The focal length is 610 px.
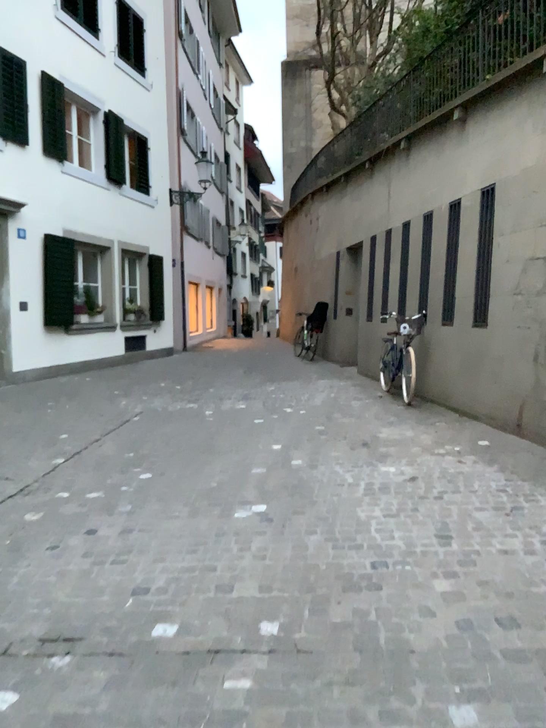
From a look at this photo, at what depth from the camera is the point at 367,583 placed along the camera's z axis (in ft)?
9.48

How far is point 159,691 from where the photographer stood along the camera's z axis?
2125 mm

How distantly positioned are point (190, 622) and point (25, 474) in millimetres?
2916

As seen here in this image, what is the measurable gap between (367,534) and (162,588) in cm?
121

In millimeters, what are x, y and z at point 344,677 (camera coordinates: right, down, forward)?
(256, 1138, 2172)

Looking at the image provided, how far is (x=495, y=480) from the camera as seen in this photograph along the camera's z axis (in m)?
4.44

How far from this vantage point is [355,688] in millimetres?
2105

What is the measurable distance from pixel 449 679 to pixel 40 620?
1733 millimetres

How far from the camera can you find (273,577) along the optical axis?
300cm

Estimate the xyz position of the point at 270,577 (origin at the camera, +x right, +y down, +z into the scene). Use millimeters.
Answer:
(-8, 1084, 2998)

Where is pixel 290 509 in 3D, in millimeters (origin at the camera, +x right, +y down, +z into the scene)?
(120, 1005, 4020)

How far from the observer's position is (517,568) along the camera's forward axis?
2.99 meters

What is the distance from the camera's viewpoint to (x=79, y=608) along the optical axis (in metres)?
2.77

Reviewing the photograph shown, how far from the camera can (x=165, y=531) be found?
145 inches

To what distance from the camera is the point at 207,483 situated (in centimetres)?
467
